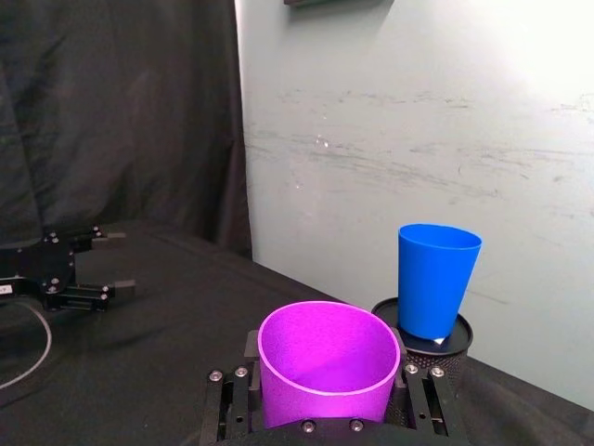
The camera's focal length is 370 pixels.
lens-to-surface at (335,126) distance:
80.6 cm
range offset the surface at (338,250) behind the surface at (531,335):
26.1 cm
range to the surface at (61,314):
46.8 cm
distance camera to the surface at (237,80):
94.7 cm
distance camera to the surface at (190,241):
72.6 cm
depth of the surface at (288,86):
87.4 cm
